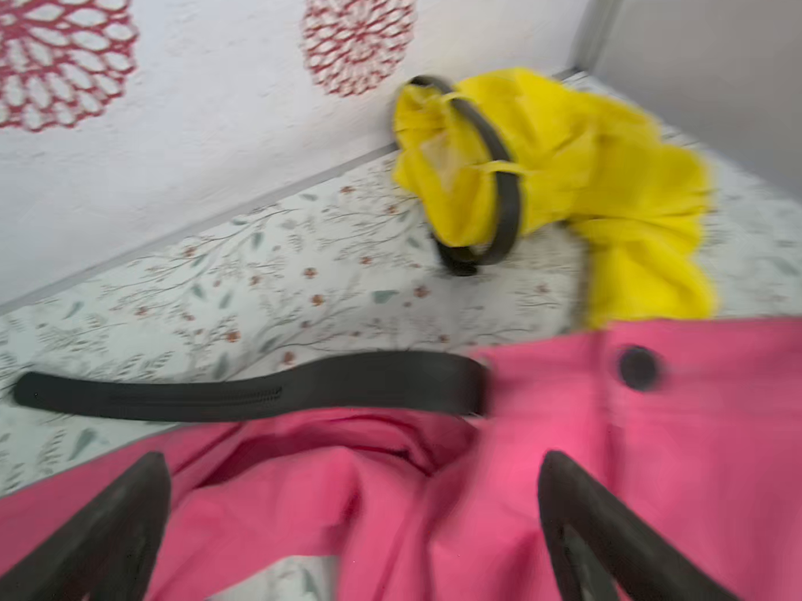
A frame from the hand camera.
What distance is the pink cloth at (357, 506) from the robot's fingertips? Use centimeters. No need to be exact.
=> 26 centimeters
